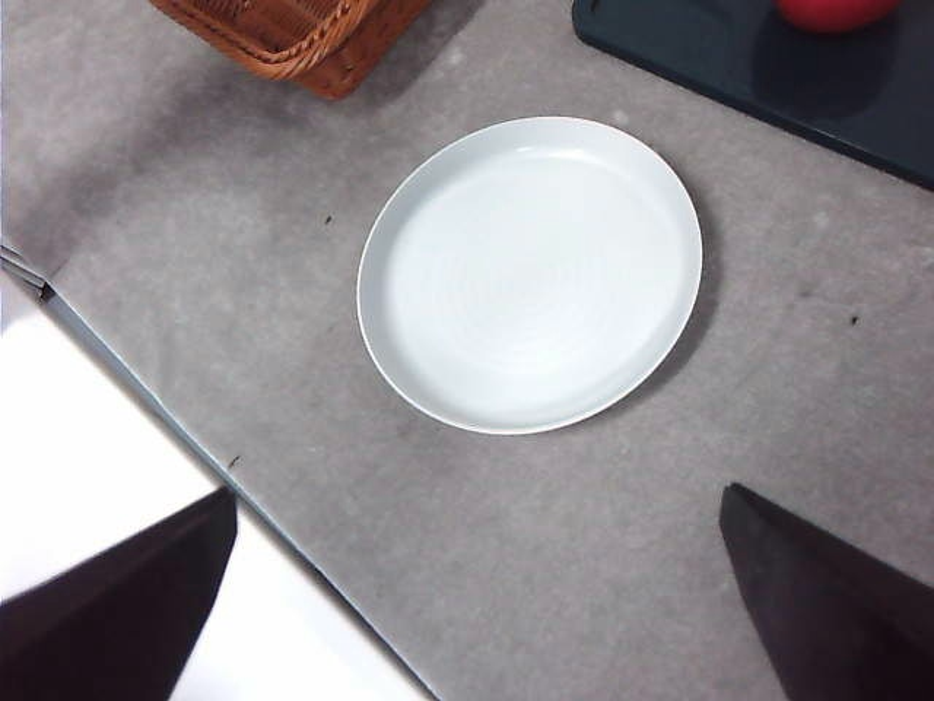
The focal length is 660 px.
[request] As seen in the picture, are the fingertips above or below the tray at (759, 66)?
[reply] In the picture, the fingertips are below the tray at (759, 66).
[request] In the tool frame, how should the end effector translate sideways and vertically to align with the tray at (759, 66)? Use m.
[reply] The in-plane displacement from the gripper axis to the tray at (759, 66) amounts to 0.155 meters to the right and 0.085 meters up.
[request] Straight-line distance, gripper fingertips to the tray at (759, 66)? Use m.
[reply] The distance separating the tray from the fingertips is 0.343 meters.
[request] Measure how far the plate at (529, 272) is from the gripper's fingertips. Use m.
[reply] Measured from the fingertips, the plate is 0.252 meters away.
